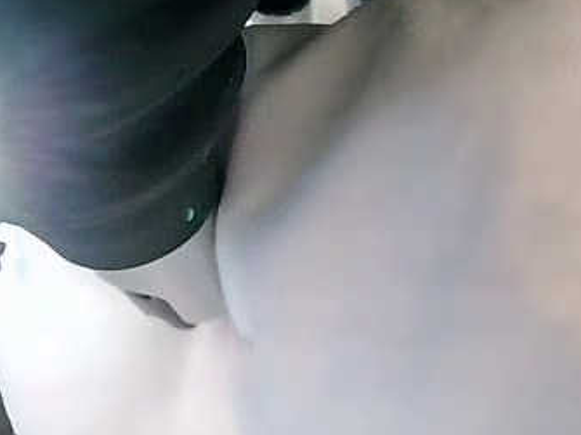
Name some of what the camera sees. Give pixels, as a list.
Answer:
- white cloth (491, 337)

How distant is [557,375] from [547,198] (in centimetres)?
2.8

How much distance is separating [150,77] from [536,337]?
0.224ft

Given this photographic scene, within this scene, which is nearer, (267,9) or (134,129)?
(134,129)

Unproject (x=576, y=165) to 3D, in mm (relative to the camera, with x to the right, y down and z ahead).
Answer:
(45, -8, 86)

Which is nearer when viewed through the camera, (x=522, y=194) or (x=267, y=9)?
(x=522, y=194)

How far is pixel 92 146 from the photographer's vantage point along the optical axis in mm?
64

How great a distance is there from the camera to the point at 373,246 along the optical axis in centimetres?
9.2

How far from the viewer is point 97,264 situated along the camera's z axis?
0.280 feet

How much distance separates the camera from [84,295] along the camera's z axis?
129 mm

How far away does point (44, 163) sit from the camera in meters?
0.07

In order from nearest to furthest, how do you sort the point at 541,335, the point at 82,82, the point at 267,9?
the point at 82,82, the point at 541,335, the point at 267,9

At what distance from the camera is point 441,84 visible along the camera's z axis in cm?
9.2

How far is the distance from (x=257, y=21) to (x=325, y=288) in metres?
0.06

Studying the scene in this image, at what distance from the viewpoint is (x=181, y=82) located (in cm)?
6.2

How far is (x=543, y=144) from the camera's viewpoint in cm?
8.7

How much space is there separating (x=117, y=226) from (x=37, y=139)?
0.068 feet

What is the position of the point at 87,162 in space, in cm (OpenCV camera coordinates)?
(-2.4, -0.7, 6.6)
